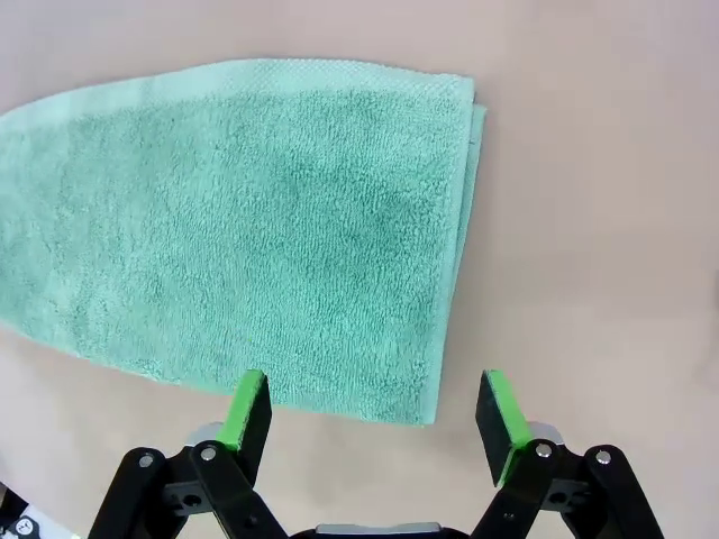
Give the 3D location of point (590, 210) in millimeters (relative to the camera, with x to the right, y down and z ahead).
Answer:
(109, -32, 171)

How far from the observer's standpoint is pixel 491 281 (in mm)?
188

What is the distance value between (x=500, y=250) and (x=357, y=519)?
19.6cm

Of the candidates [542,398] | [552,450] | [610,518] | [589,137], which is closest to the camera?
[610,518]

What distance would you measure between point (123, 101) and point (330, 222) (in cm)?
14.4

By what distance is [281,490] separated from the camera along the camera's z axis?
24.4 centimetres

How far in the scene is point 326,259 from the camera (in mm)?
195

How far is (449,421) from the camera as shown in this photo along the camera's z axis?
0.690ft

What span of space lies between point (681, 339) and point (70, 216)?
37.8cm

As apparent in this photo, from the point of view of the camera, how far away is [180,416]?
0.791 ft

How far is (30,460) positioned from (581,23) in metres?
0.604

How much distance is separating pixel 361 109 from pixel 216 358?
15.5 cm

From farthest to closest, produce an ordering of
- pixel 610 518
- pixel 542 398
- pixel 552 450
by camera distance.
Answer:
pixel 542 398 → pixel 552 450 → pixel 610 518

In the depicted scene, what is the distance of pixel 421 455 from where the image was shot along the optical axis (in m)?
0.219

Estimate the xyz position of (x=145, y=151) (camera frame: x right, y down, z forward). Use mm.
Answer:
(-119, -70, 195)

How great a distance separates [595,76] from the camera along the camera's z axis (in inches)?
6.07

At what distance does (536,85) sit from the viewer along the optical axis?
161 mm

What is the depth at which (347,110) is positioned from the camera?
0.175 m

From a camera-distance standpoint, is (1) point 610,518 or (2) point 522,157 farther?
(2) point 522,157

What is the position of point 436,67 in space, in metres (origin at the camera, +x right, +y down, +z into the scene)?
(0.034, -0.096, 0.167)

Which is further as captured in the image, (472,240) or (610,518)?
(472,240)

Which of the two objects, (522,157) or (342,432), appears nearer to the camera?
(522,157)

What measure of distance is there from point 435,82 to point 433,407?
153 millimetres
